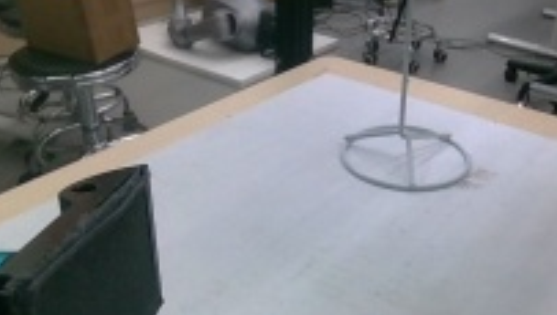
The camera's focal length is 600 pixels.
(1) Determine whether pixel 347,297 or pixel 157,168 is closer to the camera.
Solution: Pixel 347,297.
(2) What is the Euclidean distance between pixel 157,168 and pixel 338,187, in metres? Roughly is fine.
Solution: 0.2 m.
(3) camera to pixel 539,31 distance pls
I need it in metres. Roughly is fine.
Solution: 3.3 m.
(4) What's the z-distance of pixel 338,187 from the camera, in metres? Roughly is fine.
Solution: 0.6 m.
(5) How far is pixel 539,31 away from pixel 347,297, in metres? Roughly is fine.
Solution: 3.3 m.
